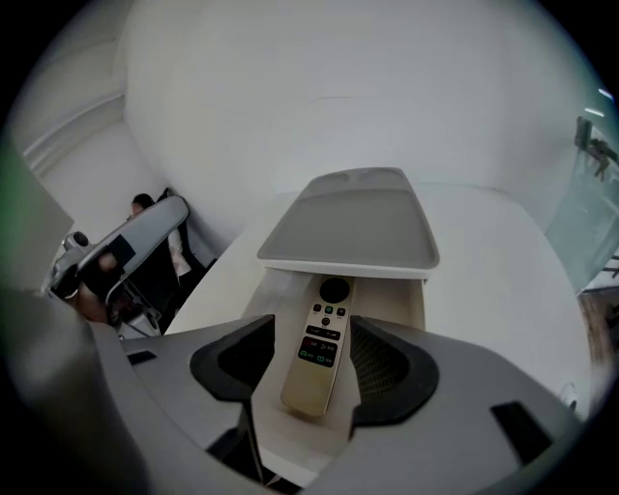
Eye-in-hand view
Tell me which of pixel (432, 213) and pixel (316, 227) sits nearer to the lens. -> Pixel (316, 227)
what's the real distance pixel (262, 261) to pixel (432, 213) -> 352 mm
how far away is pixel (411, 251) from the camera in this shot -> 118 mm
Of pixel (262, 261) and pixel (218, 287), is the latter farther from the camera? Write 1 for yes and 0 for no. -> 1
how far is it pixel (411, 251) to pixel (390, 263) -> 25 mm
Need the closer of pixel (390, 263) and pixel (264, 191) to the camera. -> Pixel (390, 263)
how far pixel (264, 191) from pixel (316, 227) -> 495 mm
